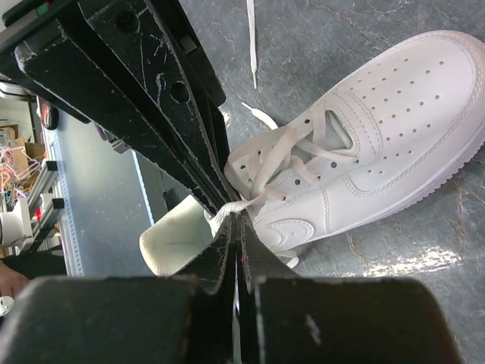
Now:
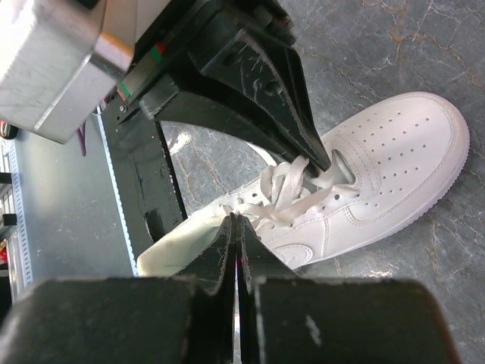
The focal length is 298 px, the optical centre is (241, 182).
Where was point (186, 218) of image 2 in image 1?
hidden
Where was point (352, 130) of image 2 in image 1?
[351, 87]
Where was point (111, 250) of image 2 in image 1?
[138, 229]
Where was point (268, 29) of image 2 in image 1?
moved
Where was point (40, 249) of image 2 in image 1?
[83, 230]
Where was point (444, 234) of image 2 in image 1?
[473, 204]
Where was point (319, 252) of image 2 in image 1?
[322, 228]
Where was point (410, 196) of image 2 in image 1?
[422, 160]
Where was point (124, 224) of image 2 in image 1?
[147, 204]
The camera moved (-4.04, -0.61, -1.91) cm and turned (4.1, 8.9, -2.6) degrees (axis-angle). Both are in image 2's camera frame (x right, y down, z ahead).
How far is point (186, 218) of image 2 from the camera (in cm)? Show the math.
Match in image 1: hidden, so can't triangulate
Depth ~ 39.8 cm
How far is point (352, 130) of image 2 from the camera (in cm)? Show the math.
Match in image 1: (351, 87)
Lens distortion: small
Corrected for the turn = (351, 87) rotated by (-4.1, -8.9, 2.6) degrees = (303, 117)
Parallax in x = 303 - 352 = -49 px
Pixels from centre = 303 - 241 = 62 px
Depth = (focal length * move right - pixels from centre * move ahead) / parallax = (298 * (-4.04) - 62 * (-1.91)) / (-49) = (-1203.92 - (-118.42)) / (-49) = -1085.5 / (-49) = 22.2 cm
